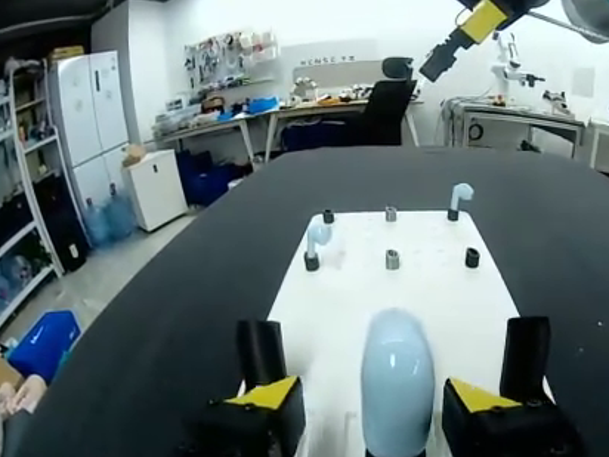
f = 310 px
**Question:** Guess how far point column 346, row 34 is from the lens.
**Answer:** approximately 2.586 metres

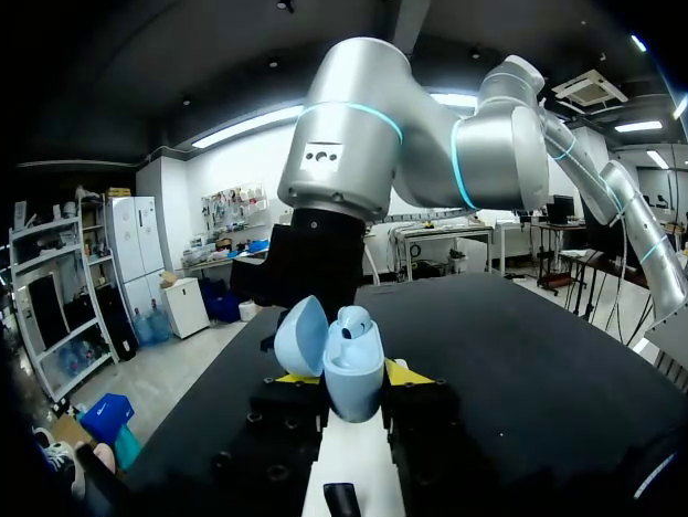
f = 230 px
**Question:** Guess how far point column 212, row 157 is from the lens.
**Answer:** approximately 3.081 metres

